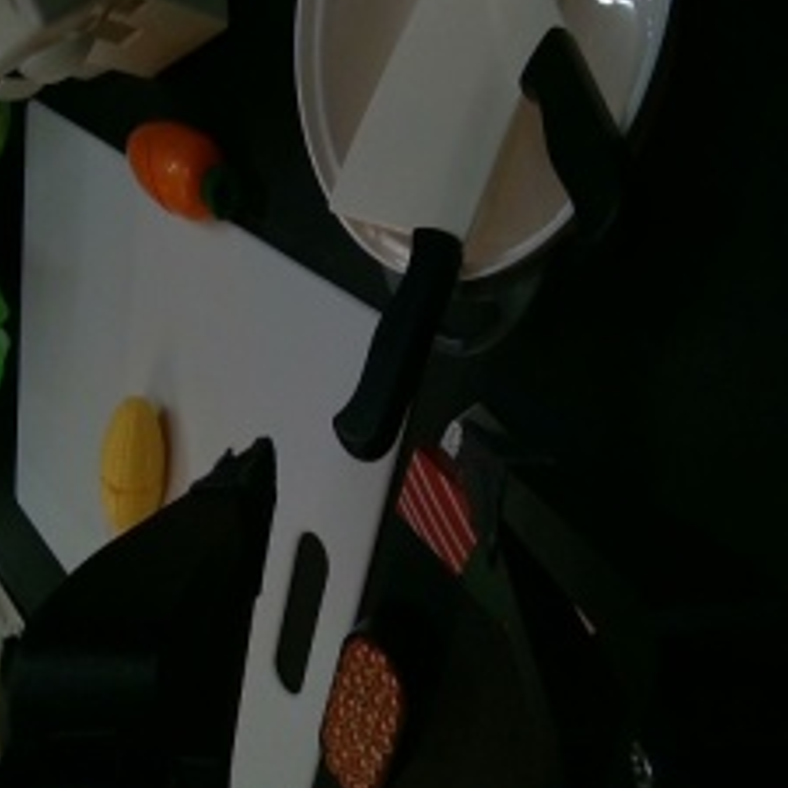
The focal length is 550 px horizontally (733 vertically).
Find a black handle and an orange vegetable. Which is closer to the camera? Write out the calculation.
Black handle: at (376, 411), depth ~ 14.4 cm
Orange vegetable: at (180, 166), depth ~ 28.4 cm
Compare the depths: 14.4 < 28.4
Closer: black handle
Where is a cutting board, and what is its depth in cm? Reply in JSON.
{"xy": [236, 341], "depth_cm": 30.7}
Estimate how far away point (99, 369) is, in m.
0.40
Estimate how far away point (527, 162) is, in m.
0.16
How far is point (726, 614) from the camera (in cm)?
7.1
